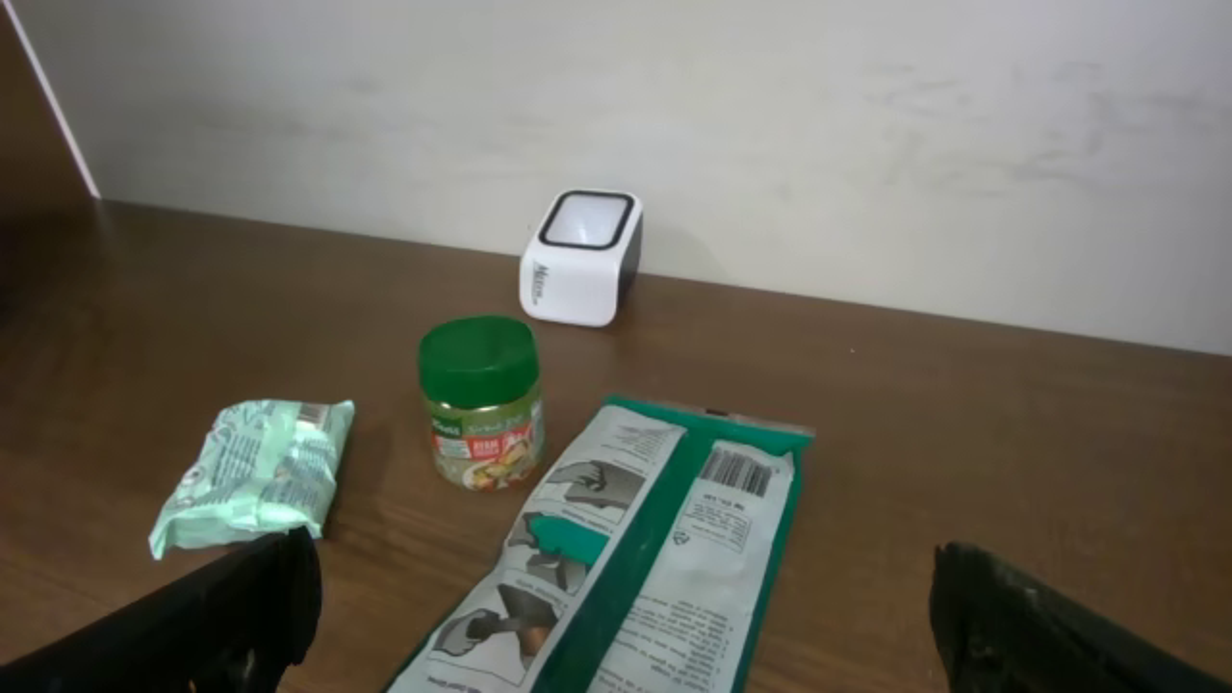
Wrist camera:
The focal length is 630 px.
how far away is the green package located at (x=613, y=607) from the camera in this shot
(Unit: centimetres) 27.6 centimetres, roughly.
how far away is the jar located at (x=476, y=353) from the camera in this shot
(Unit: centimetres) 33.9 centimetres, roughly.
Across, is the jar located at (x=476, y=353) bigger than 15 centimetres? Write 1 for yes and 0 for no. 0
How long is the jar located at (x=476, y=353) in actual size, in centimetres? Around 9.8 centimetres, longest side.
